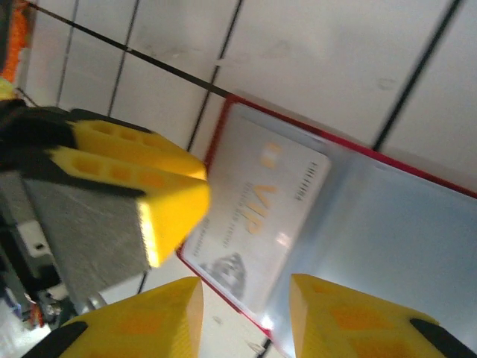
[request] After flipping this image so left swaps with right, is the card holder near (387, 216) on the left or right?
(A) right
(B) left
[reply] B
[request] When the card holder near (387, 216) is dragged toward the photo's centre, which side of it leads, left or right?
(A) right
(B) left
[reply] B
